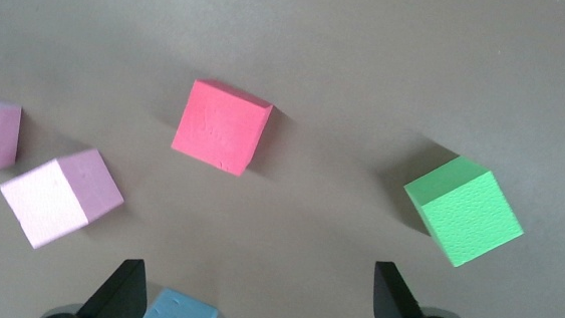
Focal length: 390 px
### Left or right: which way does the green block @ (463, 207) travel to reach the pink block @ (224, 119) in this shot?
left

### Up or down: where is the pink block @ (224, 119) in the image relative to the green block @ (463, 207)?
up

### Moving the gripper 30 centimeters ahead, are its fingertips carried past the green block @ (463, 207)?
yes

